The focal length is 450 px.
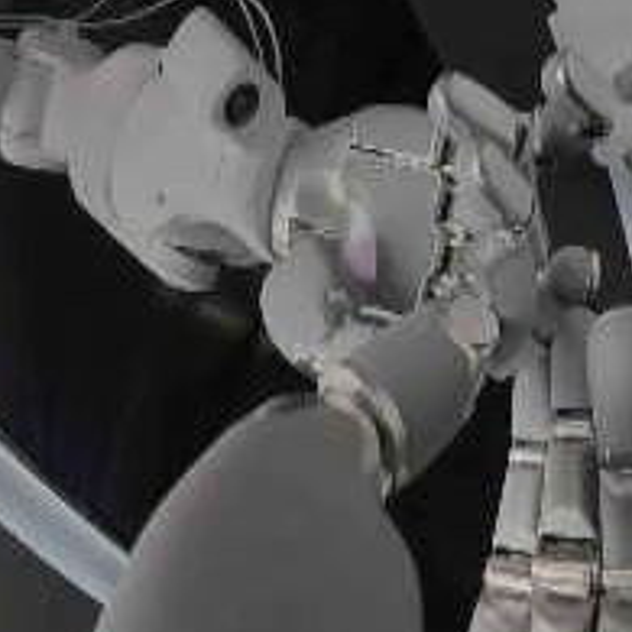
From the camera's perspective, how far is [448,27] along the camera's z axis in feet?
1.62

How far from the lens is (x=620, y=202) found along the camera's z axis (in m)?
0.31

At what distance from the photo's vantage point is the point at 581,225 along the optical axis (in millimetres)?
436

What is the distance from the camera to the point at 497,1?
1.151ft

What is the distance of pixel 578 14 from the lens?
23.3cm

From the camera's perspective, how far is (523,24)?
331mm

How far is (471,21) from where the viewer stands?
42.4 cm

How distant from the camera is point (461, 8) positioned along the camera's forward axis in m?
0.43
